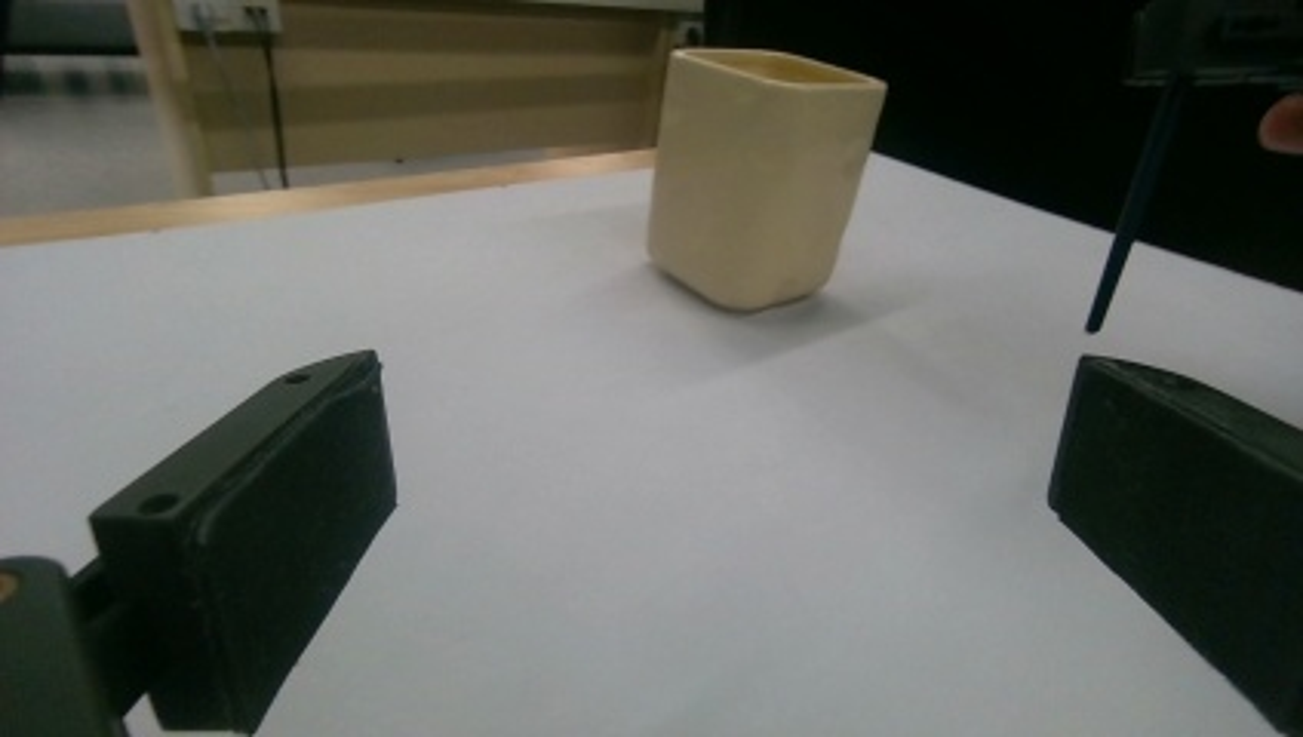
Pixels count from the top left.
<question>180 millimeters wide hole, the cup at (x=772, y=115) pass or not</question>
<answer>yep</answer>
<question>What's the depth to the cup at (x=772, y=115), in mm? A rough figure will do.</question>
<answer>I'd estimate 282 millimeters.</answer>
